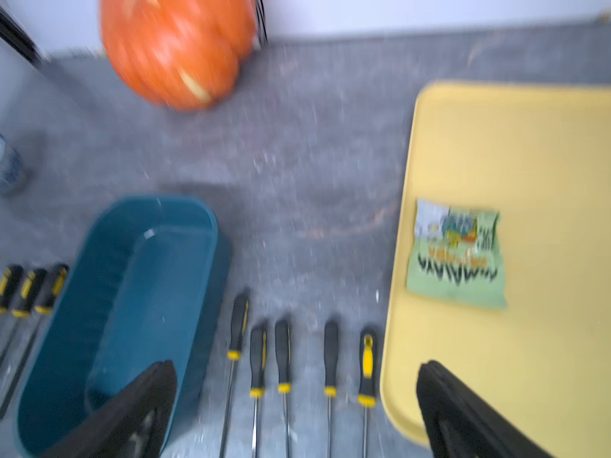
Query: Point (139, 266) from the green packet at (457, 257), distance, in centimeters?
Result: My estimate is 38.0 centimeters.
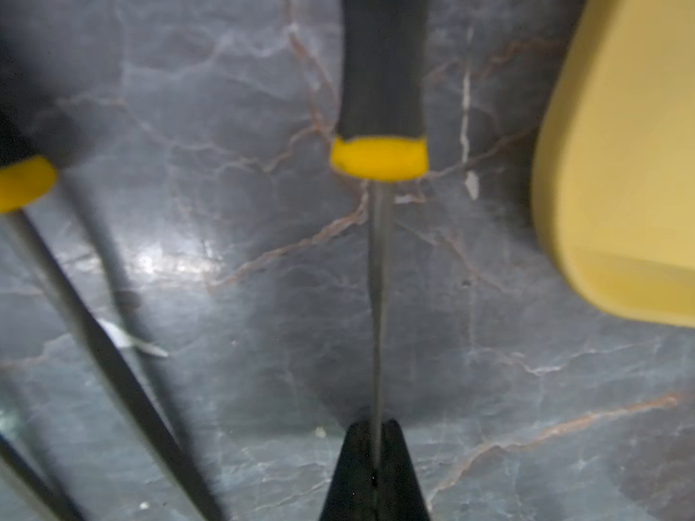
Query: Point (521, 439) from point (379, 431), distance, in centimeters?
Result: My estimate is 5.6 centimeters.
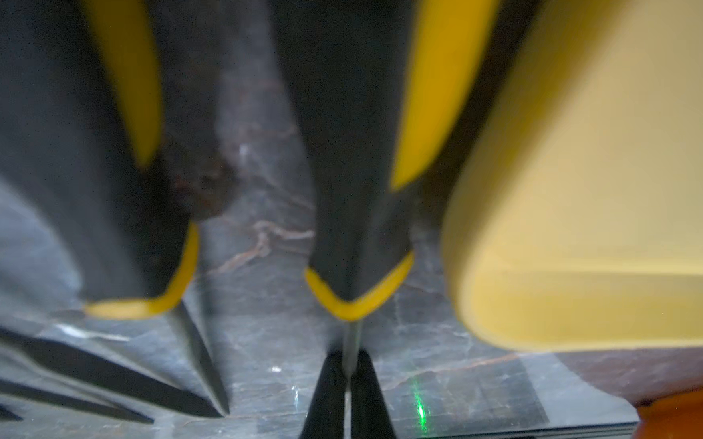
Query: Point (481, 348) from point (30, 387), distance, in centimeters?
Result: My estimate is 15.0 centimeters.
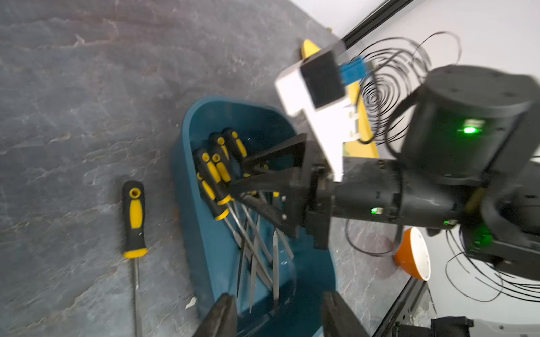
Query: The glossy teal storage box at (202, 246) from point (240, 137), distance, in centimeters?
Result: My estimate is 16.6 centimeters.
